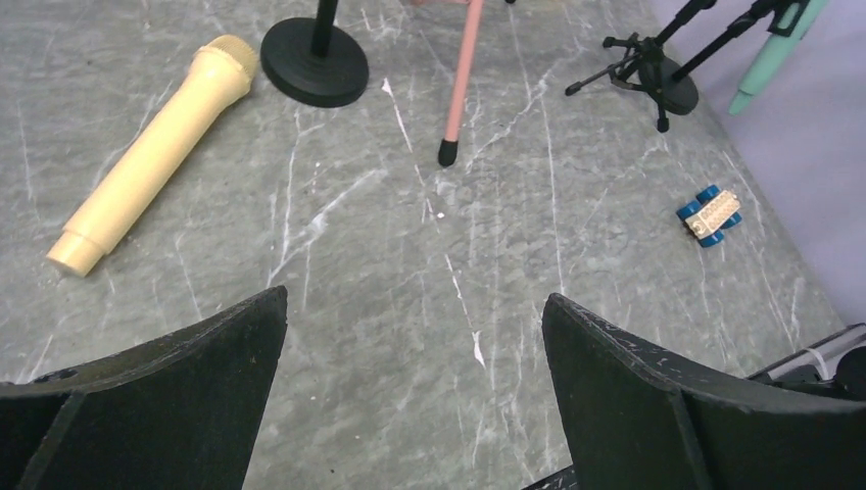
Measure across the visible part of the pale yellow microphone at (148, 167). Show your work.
Actual span ≈ 23.0 cm
Edges: (70, 271), (244, 43)
Span in pixels = sqrt((244 - 70)^2 + (271 - 43)^2) = 287 px
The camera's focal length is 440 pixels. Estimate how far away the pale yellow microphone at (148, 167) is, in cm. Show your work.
Depth = focal length * actual span / span in pixels = 440 * 23.0 / 287 = 35.3 cm
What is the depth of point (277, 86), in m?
0.43
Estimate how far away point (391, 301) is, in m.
0.39
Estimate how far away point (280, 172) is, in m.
0.40
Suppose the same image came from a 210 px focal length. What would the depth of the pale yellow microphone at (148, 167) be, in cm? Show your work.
Depth = focal length * actual span / span in pixels = 210 * 23.0 / 287 = 16.8 cm
